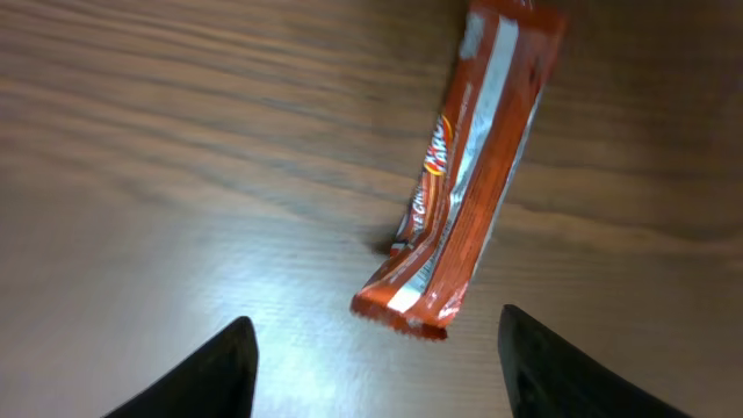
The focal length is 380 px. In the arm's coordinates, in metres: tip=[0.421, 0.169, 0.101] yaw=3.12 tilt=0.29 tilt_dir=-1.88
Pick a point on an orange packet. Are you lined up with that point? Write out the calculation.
Orange packet: at (411, 295)
Where the gripper would land: (352, 237)
Error right in the picture ≈ 0.027 m
Error up in the picture ≈ -0.019 m
Picture right, in the arm's axes = (cos(yaw), sin(yaw)) = (cos(3.12), sin(3.12)) = (-1.000, 0.022)
Picture up, in the arm's axes = (-sin(yaw), cos(yaw)) = (-0.022, -1.000)
Move = error right * picture right + error up * picture up = 0.027 * (-1.000, 0.022) + (-0.019) * (-0.022, -1.000) = (-0.027, 0.020) m
New position = tip + move = (0.421, 0.169) + (-0.027, 0.020) = (0.394, 0.189) m
Distance to move = sqrt((-0.027)^2 + 0.020^2) = 0.034 m
Lined up (within 0.02 m)? 0.034 >= 0.02, so no
